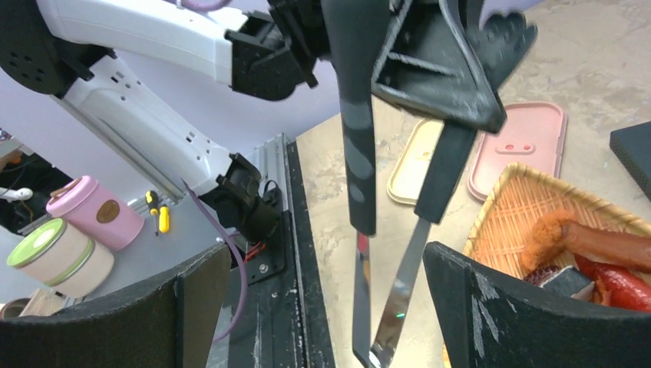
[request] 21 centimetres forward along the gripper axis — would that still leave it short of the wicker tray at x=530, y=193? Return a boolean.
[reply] False
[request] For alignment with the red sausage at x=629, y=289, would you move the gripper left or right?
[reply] right
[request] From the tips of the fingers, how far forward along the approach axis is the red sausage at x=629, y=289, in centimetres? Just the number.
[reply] 4.1
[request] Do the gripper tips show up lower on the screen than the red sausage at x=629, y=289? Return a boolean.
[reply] False
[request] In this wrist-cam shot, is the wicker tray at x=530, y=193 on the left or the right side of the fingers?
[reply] right
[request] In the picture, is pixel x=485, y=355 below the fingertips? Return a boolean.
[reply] True
